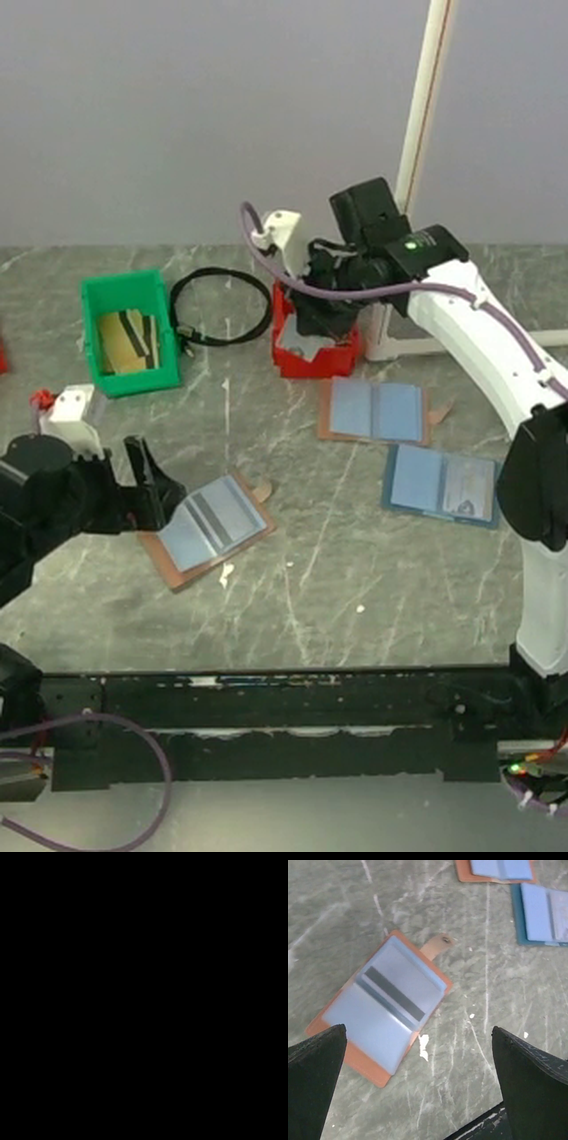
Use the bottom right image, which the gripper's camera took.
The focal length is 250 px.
Nearer to camera: pixel (296, 1113), or pixel (372, 909)?
=> pixel (296, 1113)
How far off is the holder at pixel (375, 1018) from whoever took this picture?
=> around 27.5 cm
For this image, is pixel (366, 1120) less than 20 cm away from the camera? Answer yes or no.
=> no
What's the depth of pixel (358, 871) in this frame?
=> around 29.8 cm
Which is closer: pixel (516, 988), pixel (346, 985)?
=> pixel (346, 985)
